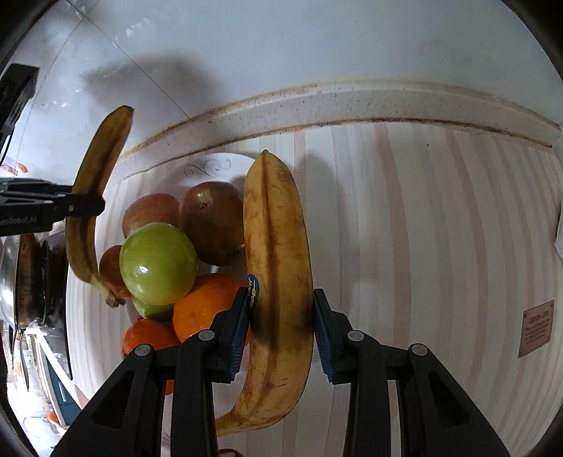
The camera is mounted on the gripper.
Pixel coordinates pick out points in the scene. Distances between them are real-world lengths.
So how far is the spot at pixel <204, 417> from the spot at pixel <160, 169>?
29.6 cm
Can you tell how far the spot at pixel <160, 169> is from the camera?
25.7 cm
Where along the depth axis is the spot at pixel <204, 417>, counting from the camera?
4.0 cm
